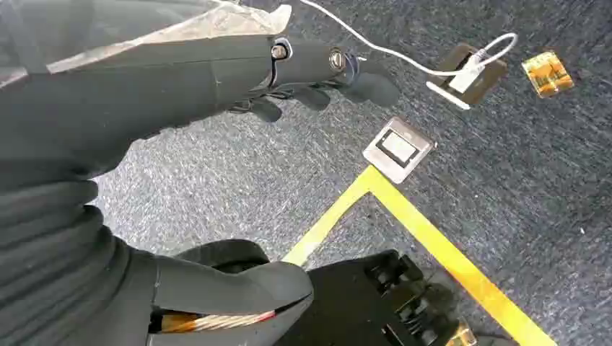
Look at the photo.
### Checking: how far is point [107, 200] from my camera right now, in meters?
1.055 m

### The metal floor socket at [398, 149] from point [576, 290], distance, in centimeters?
34.9 cm

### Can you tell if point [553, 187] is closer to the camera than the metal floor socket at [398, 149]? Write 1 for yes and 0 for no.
1

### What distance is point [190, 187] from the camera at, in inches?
34.5 in

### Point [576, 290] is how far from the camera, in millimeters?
443 mm

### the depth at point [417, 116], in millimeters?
609 mm

